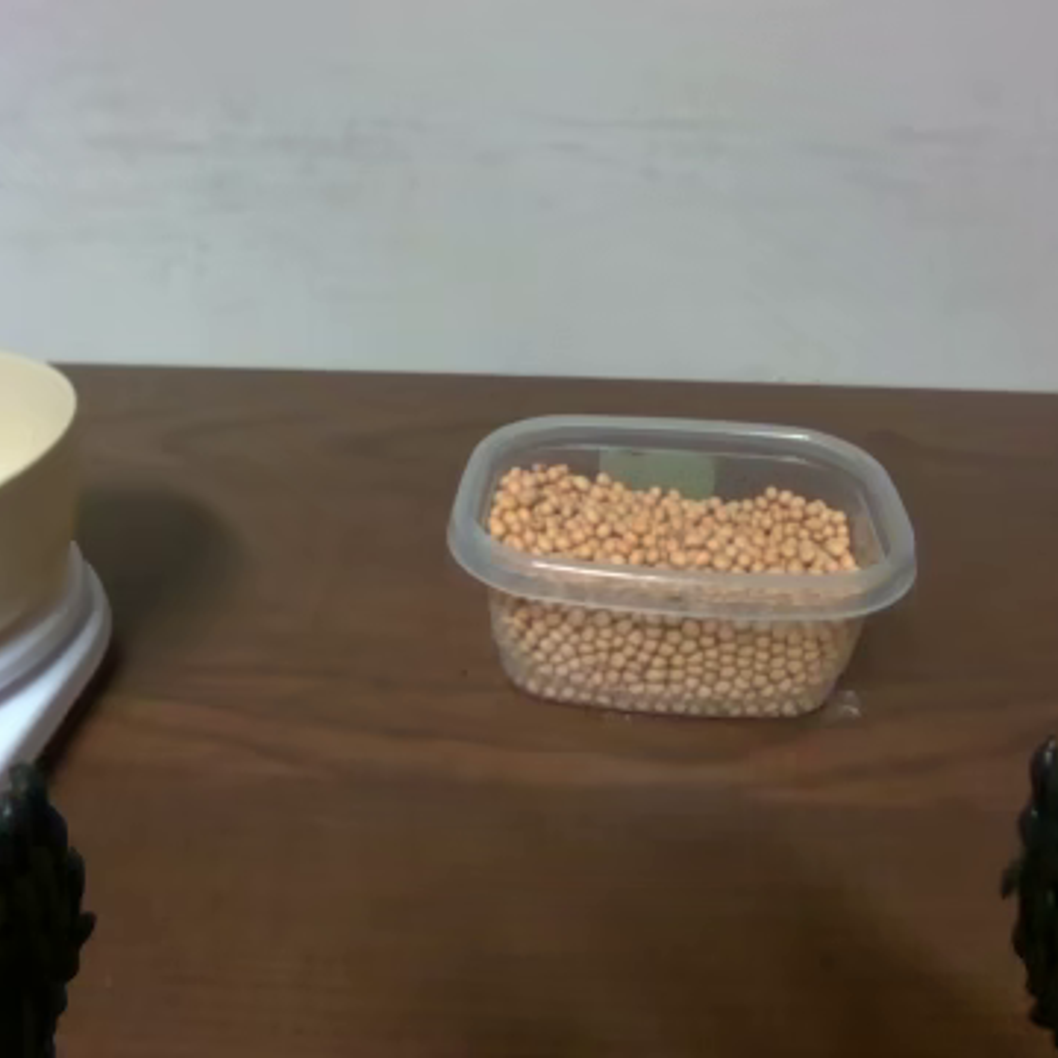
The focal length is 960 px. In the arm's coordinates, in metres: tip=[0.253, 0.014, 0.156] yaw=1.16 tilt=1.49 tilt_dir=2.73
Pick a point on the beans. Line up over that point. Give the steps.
Beans: pixel (671, 530)
Where the gripper would land: below the picture
Offset right in the picture ≈ 0.051 m
Offset up in the picture ≈ 0.249 m
Picture right, in the arm's axes = (cos(yaw), sin(yaw)) = (cos(1.16), sin(1.16)) = (0.399, 0.917)
Picture up, in the arm's axes = (-sin(yaw), cos(yaw)) = (-0.917, 0.399)
Move = offset right · picture right + offset up · picture up = 0.051 · (0.399, 0.917) + 0.249 · (-0.917, 0.399) = (-0.208, 0.146) m
New position = tip + move = (0.253, 0.014) + (-0.208, 0.146) = (0.045, 0.160) m
Length of the move = √((-0.208)² + 0.146²) = 0.254 m
Already lined up (within 0.02 m)? 0.254 ≥ 0.02, so no
